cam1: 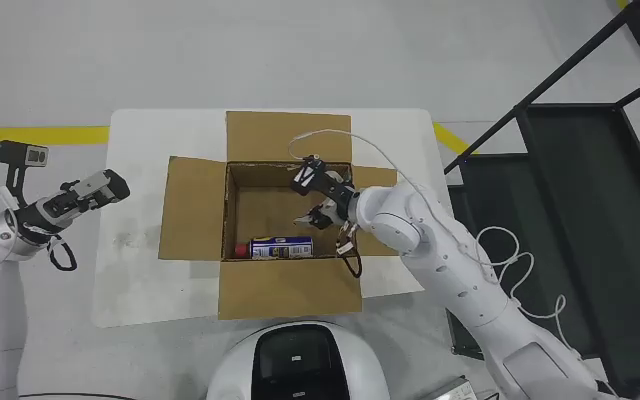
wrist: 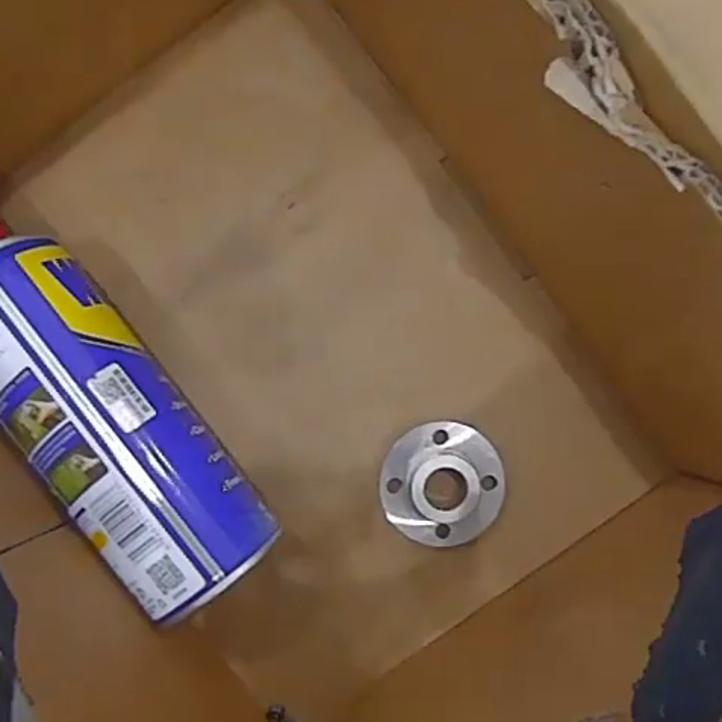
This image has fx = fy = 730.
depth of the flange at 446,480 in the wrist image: 32.8 cm
